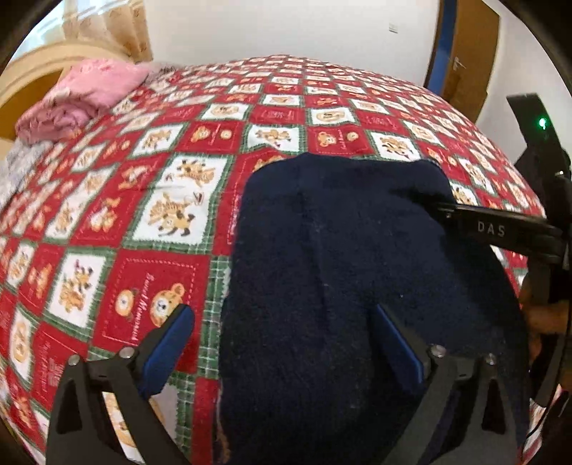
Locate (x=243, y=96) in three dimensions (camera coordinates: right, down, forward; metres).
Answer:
(-0.083, -0.341, 0.416)

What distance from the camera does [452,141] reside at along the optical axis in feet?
1.125

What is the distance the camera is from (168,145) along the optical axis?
28.4 centimetres

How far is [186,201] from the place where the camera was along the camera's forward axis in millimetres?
214

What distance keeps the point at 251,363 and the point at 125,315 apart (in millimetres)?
123

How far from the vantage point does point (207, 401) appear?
0.365 ft

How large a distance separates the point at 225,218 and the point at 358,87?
0.640 m

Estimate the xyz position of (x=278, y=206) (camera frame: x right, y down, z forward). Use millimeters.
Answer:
(-1, -23, 132)

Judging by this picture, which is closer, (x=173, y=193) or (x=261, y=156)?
(x=173, y=193)

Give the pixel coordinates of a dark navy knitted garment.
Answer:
(358,286)

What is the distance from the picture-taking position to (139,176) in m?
0.239

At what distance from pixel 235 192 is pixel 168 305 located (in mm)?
133

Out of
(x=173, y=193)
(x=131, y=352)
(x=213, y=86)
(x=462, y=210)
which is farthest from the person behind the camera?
(x=213, y=86)

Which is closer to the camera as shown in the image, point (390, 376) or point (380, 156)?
point (390, 376)

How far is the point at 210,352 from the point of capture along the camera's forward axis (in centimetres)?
13.2

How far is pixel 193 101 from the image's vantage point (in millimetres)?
397

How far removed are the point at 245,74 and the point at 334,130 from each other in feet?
1.700

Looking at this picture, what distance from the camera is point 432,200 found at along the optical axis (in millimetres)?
152
